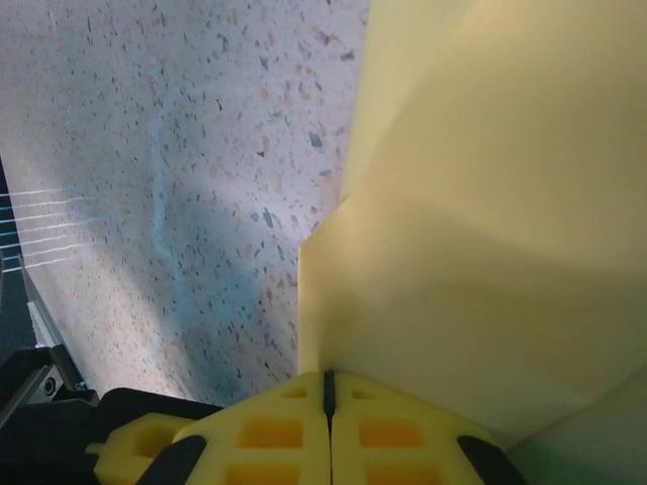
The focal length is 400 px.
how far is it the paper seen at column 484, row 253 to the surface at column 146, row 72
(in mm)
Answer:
130
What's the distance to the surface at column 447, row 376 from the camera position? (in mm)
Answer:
71
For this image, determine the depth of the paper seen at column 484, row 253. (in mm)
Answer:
60
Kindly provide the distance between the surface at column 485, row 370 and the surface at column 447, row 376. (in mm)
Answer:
8
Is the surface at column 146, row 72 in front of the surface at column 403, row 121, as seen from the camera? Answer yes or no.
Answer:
No.
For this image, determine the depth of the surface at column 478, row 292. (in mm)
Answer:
63
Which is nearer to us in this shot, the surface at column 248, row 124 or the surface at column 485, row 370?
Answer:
surface at column 485, row 370
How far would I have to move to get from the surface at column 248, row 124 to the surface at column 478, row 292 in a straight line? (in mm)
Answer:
68
